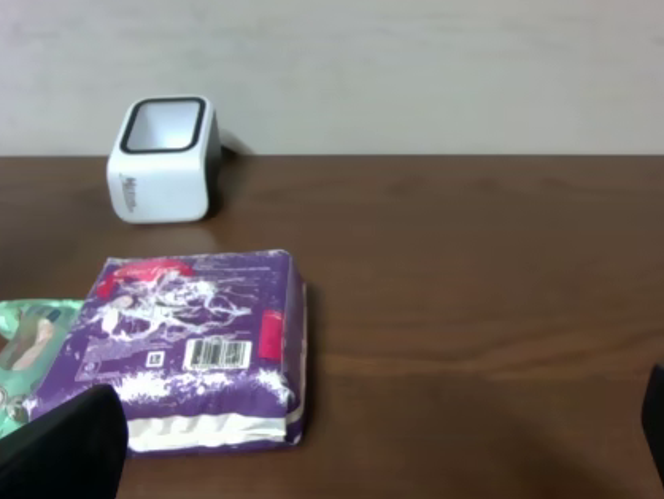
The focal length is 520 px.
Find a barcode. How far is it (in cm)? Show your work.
Location: (212, 355)
Edges: (186, 354), (250, 354)
Span in pixels = 250 - 186 = 64 px
Physical span ≈ 3.1 cm
Distance = focal length · physical span / span in pixels = 520 · 3.1 / 64 = 25.2 cm
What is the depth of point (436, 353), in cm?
33.1
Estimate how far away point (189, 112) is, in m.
0.505
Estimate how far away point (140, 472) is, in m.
0.262
